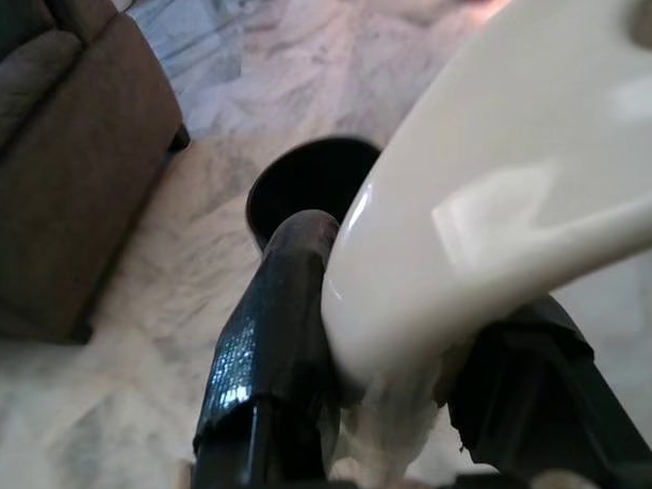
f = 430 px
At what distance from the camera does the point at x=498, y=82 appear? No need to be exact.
72 mm
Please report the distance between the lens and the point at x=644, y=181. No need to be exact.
55 mm
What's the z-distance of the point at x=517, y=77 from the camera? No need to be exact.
69 mm
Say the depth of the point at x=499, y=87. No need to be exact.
73 mm
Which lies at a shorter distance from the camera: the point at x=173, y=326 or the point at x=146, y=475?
The point at x=146, y=475
